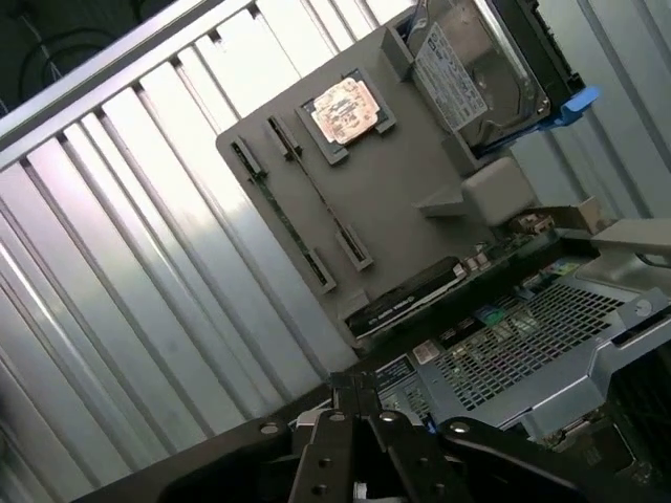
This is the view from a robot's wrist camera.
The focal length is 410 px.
The range from the camera to the surface at column 170, row 53 is 34.8 centimetres.
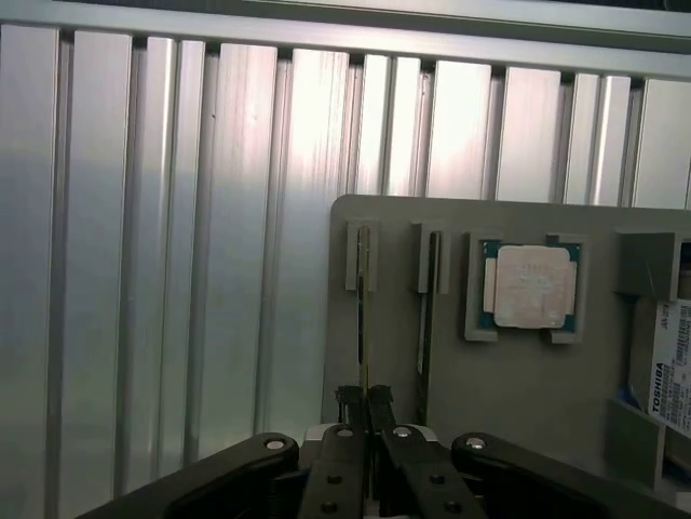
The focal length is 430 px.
The range from the camera to the surface at column 622, row 95 is 23.9 centimetres.
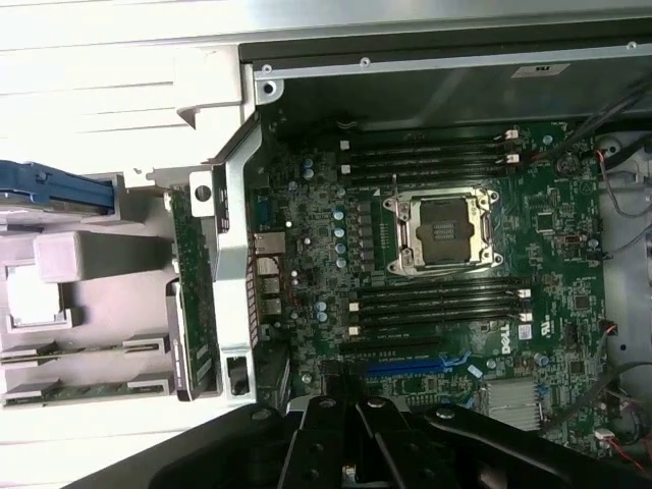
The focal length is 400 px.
The range from the camera to the surface at column 278, row 309 is 33.9 centimetres.
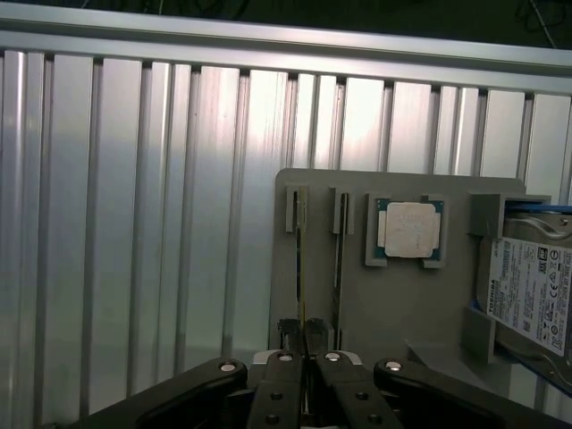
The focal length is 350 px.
The range from the camera to the surface at column 424, row 84 is 29.0 centimetres.
